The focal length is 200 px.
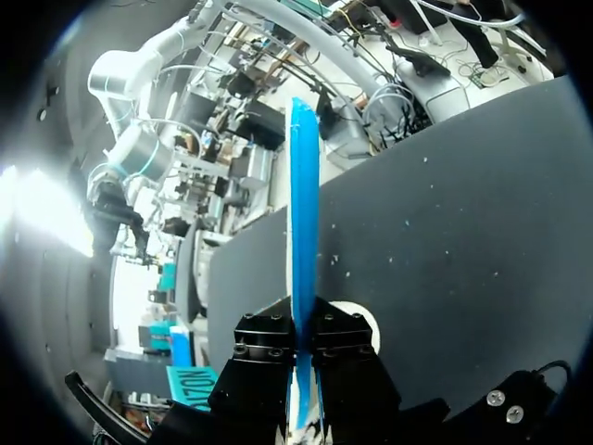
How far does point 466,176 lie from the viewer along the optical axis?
0.384 ft

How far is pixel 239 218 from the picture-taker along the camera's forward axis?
2.303m

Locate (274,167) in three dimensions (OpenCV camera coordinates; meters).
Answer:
(-0.337, -0.691, 2.080)

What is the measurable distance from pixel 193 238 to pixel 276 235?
107.3 cm

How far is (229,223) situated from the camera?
2.773 m

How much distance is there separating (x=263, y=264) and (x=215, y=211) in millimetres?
3029

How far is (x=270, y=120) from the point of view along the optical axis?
193.7 centimetres

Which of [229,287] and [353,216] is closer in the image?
[353,216]

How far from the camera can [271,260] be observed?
12.26 inches

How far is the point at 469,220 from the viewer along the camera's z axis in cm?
11.2

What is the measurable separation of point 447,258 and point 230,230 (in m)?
2.729

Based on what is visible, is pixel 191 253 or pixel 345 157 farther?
pixel 191 253

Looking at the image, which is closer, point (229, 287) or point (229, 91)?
point (229, 287)

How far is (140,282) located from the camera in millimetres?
3573

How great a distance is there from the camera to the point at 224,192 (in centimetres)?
225.4

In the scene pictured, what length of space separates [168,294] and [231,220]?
353.2 cm

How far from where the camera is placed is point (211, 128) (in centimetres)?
180.3

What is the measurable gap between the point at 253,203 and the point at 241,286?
69.99 inches

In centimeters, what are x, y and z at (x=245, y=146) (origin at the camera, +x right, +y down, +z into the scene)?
(-68.3, -95.2, 201.2)

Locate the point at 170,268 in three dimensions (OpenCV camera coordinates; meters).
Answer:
(-1.866, 0.538, 2.223)

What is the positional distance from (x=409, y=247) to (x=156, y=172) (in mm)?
553

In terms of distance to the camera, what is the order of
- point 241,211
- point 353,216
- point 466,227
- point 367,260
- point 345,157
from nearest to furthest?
point 466,227 < point 367,260 < point 353,216 < point 345,157 < point 241,211

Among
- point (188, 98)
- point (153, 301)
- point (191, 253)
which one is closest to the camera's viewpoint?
point (191, 253)
